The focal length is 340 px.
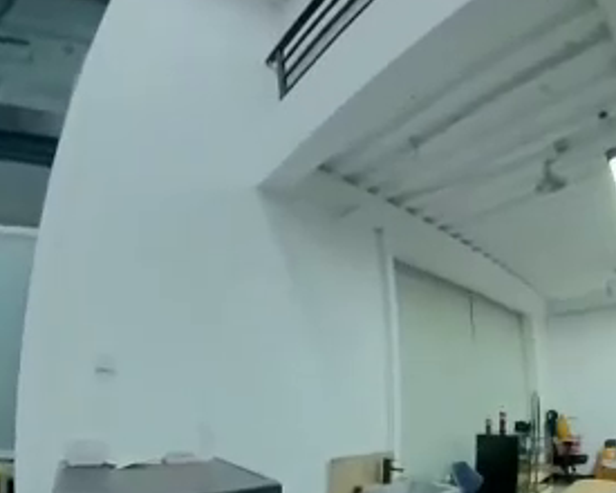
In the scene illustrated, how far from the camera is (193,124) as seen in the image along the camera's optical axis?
2.036 meters

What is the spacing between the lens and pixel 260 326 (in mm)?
1822

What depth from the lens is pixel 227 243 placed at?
6.161 feet

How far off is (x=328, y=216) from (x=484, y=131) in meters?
1.145

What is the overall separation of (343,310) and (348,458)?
3.176ft

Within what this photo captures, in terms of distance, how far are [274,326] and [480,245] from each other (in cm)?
263.8

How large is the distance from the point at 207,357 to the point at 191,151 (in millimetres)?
1196

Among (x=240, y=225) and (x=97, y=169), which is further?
(x=240, y=225)

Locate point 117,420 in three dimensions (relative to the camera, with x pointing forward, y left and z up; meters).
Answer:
(1.173, 0.821, -0.731)

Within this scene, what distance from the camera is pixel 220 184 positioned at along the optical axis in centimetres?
199.3

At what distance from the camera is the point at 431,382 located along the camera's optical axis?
9.402ft

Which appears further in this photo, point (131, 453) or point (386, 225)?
point (386, 225)

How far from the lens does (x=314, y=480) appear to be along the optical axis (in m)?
1.681

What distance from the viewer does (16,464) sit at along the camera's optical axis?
2.690 ft

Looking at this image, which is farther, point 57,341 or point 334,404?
point 334,404

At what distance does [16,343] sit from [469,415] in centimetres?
391.7

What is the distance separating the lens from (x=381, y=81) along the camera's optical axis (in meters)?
1.535

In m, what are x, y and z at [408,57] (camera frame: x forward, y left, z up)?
(1.416, -0.428, 0.785)

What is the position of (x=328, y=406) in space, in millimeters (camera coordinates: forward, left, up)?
(1929, -155, -958)

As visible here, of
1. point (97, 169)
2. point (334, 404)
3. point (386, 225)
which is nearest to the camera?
point (97, 169)

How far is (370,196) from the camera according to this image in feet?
9.009

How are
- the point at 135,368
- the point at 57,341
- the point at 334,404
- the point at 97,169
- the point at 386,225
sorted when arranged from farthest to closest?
the point at 386,225, the point at 334,404, the point at 97,169, the point at 135,368, the point at 57,341

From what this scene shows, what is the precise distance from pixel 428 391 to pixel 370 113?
7.513 ft
